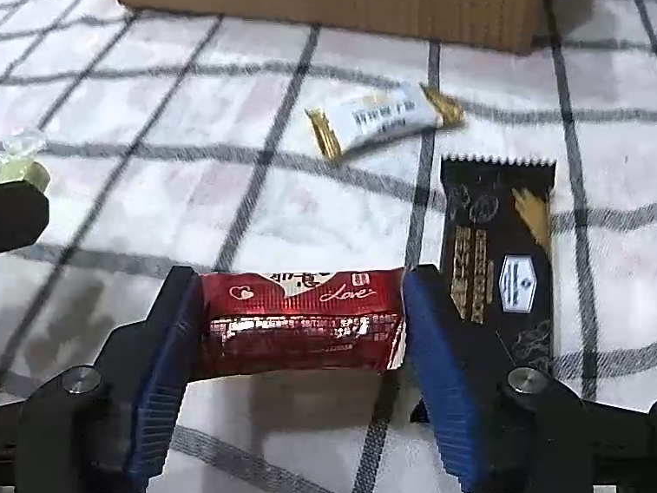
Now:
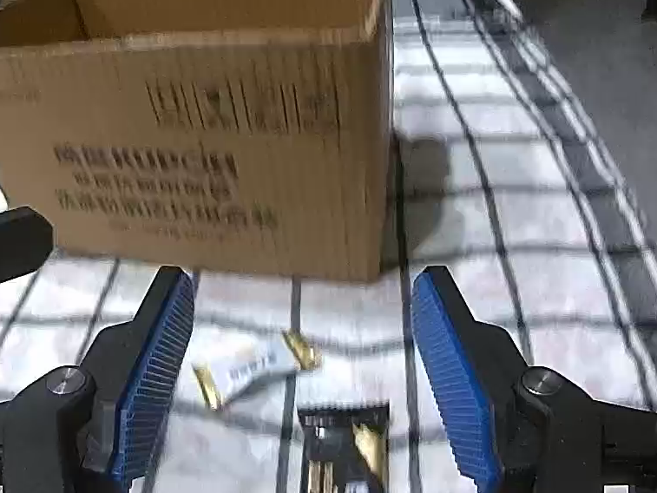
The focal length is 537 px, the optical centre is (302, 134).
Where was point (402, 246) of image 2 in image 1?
[553, 27]
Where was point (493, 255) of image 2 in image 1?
[650, 53]
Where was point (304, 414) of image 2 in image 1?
[448, 170]
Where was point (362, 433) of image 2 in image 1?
[524, 198]
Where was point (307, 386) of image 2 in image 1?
[449, 145]
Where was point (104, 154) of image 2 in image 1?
out of view
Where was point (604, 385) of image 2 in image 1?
out of view
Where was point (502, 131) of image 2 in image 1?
out of view
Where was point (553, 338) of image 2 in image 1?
out of view
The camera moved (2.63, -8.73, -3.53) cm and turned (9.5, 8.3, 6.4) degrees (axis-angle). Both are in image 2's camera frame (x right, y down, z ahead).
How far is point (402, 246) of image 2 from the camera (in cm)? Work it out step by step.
Same point in image 1: (553, 27)
Lens distortion: too large to triangulate
Depth by eye ≈ 30.2 cm
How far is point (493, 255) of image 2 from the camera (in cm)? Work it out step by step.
Same point in image 1: (650, 53)
Lens distortion: too large to triangulate
Depth by eye ≈ 28.7 cm
